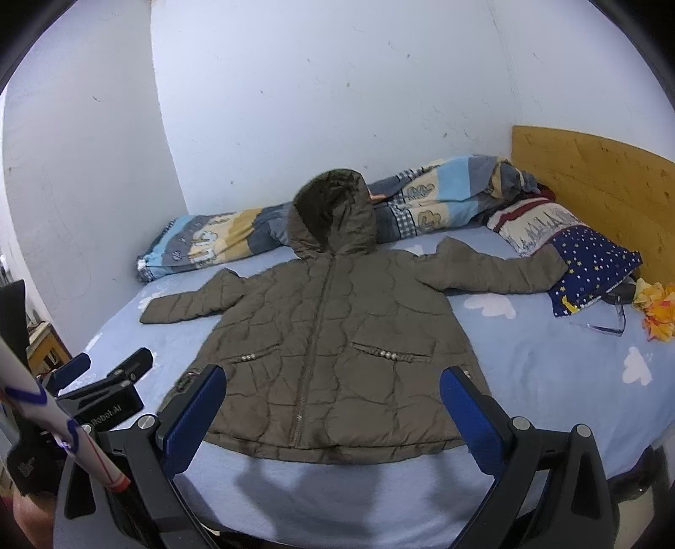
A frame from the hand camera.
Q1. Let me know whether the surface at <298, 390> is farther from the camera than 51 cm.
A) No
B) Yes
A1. A

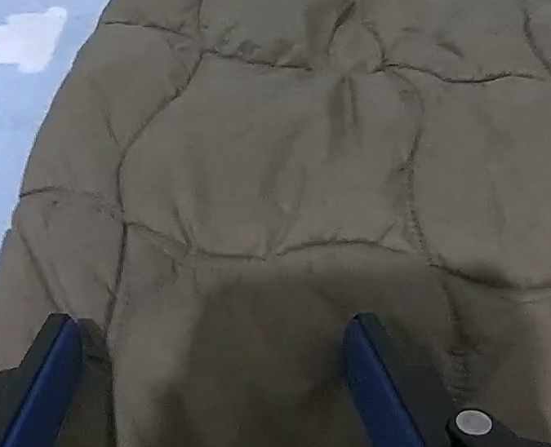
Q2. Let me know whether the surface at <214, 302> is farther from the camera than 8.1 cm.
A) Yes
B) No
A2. A

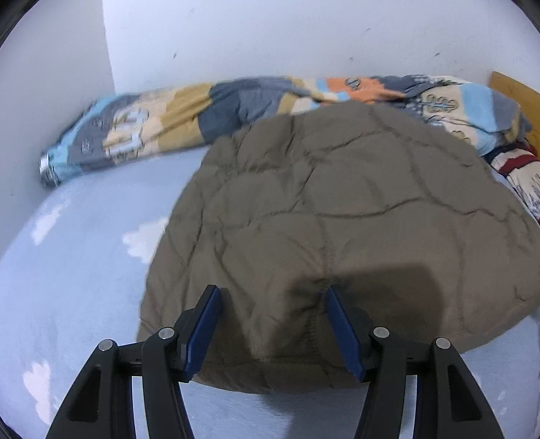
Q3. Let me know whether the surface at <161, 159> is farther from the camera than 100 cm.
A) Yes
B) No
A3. B

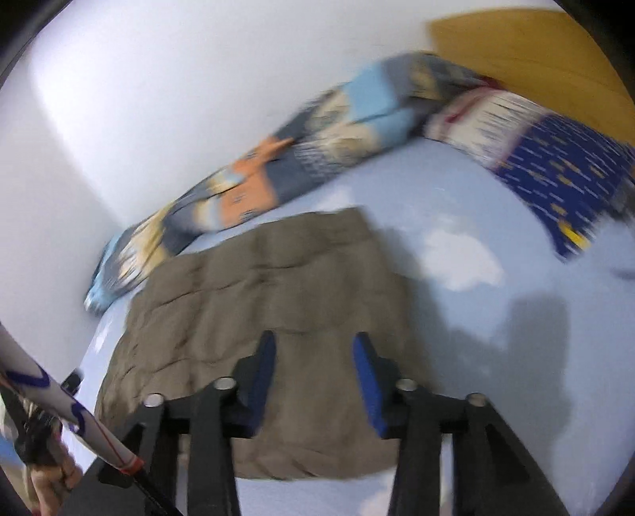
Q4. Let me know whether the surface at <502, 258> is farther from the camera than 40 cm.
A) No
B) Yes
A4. A

